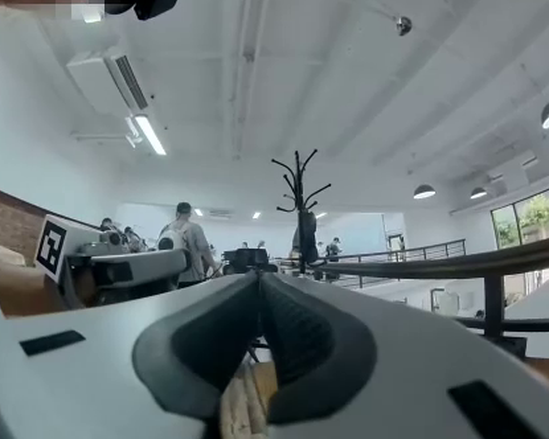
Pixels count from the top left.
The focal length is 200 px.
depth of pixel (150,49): 1.81 m
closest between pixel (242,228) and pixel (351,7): pixel (351,7)
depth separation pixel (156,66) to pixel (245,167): 2.89 m
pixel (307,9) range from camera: 1.67 m
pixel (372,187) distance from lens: 5.72 m
